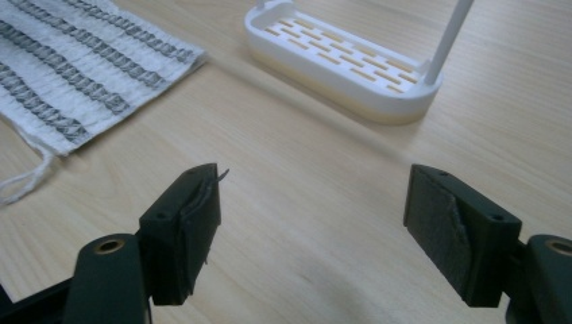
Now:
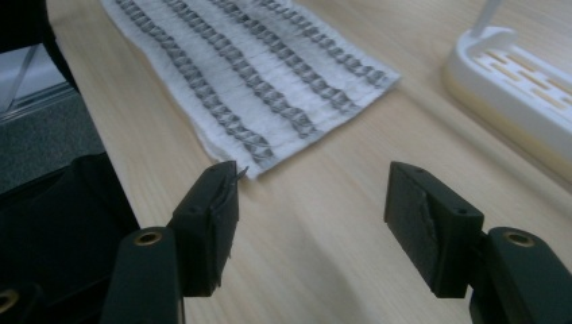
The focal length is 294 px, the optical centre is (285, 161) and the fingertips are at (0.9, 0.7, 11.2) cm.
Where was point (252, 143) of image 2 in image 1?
[65, 126]
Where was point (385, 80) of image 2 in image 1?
[192, 56]
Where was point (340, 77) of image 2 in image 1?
[157, 62]
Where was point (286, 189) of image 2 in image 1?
[105, 158]
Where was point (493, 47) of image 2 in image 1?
[281, 16]
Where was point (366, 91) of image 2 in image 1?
[175, 67]
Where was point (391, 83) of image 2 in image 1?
[196, 57]
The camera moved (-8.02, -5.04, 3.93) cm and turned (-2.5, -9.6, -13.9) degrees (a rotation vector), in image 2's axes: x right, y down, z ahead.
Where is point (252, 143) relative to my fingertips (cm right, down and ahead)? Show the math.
Match in image 1: (65, 126)
Lens distortion: small
With the camera's turn undone = (65, 126) rotated by (2.5, 9.6, 13.9) degrees = (146, 75)
Disparity in x = 146 - 252 = -106 px
Pixels from centre = 146 - 285 = -139 px
Depth = (focal length × move right - pixels from centre × move ahead) / disparity = (294 × (-8.02) - (-139) × 3.93) / (-106) = (-2357.88 - (-546.27)) / (-106) = -1811.61 / (-106) = 17.1 cm
Right of the camera = (x - centre x) × depth / focal length = (252 - 285) × 17.1 / 294 = -1.9 cm
Down from the camera = (y - centre y) × depth / focal length = (143 - 161) × 17.1 / 294 = -1.0 cm
Offset = (right, down, depth) - fingertips = (-1.9, -1.0, 17.1) - (0.9, 0.7, 11.2) = (-2.8, -1.7, 5.9) cm
Between the fingers? no
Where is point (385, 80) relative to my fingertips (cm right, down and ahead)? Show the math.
Match in image 1: (192, 56)
Lens distortion: small
With the camera's turn undone = (192, 56) rotated by (2.5, 9.6, 13.9) degrees = (271, 32)
Disparity in x = 271 - 385 = -114 px
Pixels from centre = 271 - 285 = -14 px
Depth = (focal length × move right - pixels from centre × move ahead) / disparity = (294 × (-8.02) - (-14) × 3.93) / (-114) = (-2357.88 - (-55.02)) / (-114) = -2302.86 / (-114) = 20.2 cm
Right of the camera = (x - centre x) × depth / focal length = (385 - 285) × 20.2 / 294 = 6.9 cm
Down from the camera = (y - centre y) × depth / focal length = (80 - 161) × 20.2 / 294 = -5.6 cm
Offset = (right, down, depth) - fingertips = (6.9, -5.6, 20.2) - (0.9, 0.7, 11.2) = (6.0, -6.3, 9.0) cm
Between the fingers? no
